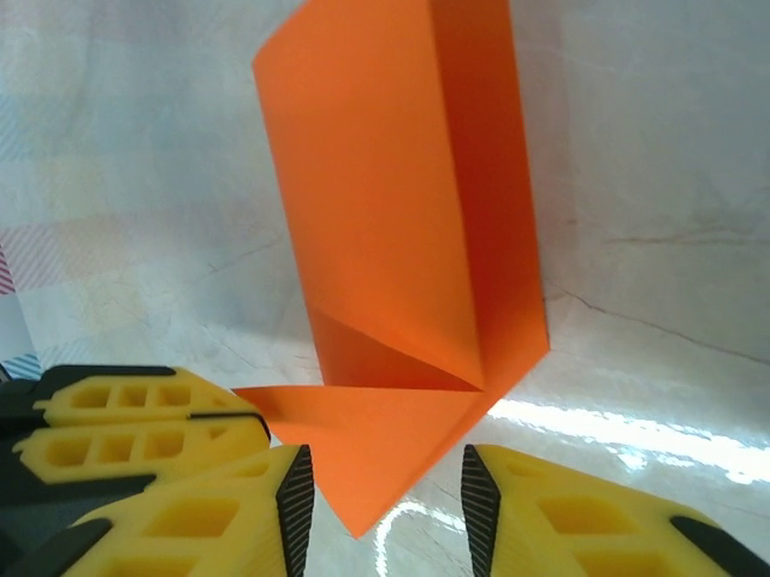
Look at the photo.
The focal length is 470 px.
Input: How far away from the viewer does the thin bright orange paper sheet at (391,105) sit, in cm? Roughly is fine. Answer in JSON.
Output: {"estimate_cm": 11}
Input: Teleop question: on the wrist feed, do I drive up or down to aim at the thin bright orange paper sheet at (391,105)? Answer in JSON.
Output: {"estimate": "up"}
